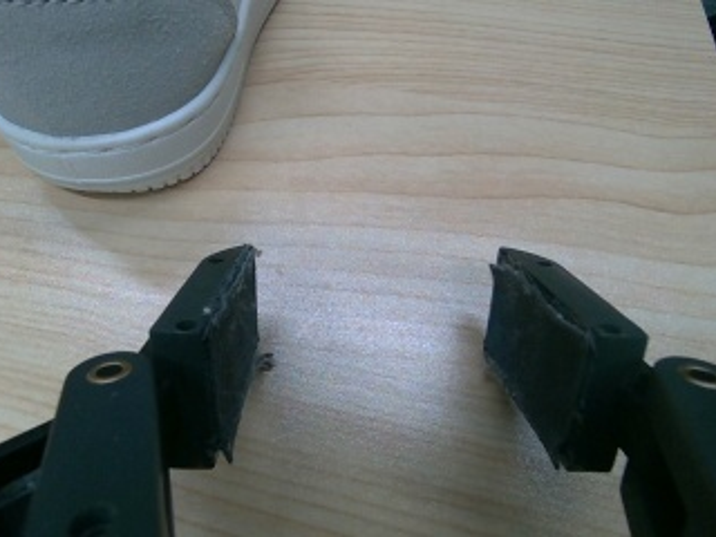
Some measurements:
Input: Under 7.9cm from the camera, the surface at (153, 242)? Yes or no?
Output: no
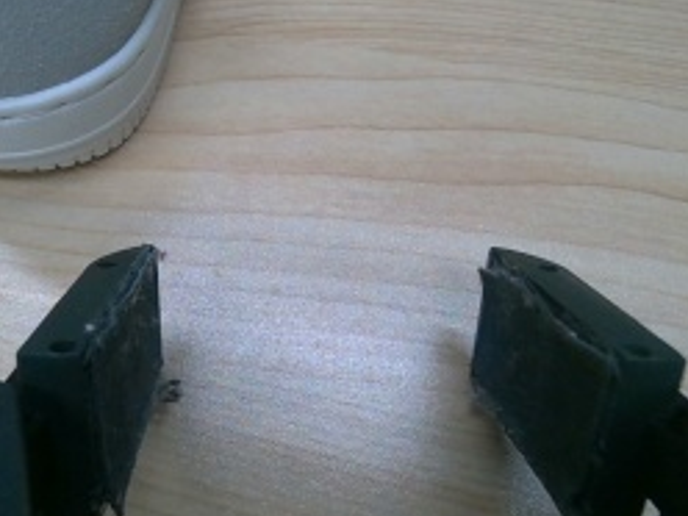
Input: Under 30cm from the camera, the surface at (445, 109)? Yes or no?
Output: yes
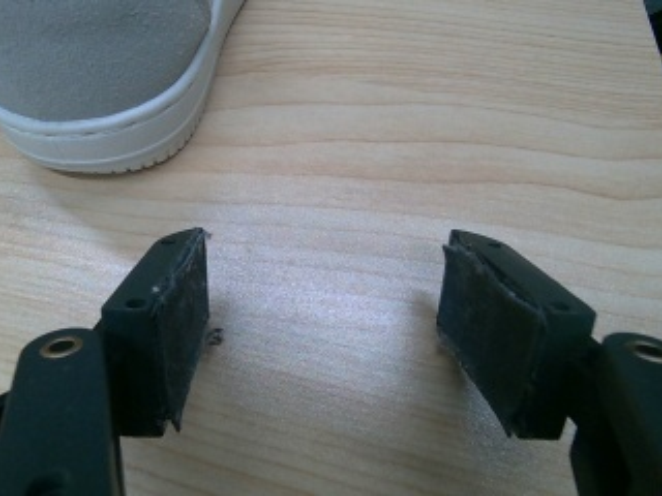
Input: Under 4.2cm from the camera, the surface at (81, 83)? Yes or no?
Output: no
